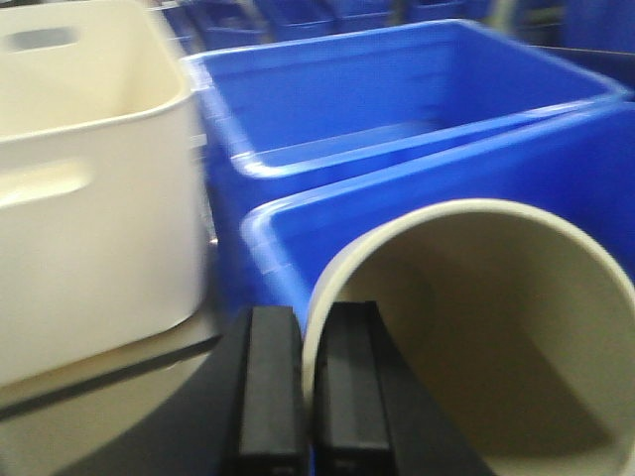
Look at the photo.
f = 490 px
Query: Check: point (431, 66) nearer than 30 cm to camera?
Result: Nope
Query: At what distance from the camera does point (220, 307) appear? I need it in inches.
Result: 20.0 in
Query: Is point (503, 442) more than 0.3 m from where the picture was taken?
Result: Nope
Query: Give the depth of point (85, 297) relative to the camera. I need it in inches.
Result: 16.0 in
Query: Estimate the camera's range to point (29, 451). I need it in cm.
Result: 39.0 cm
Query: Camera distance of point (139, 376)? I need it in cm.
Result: 44.4 cm
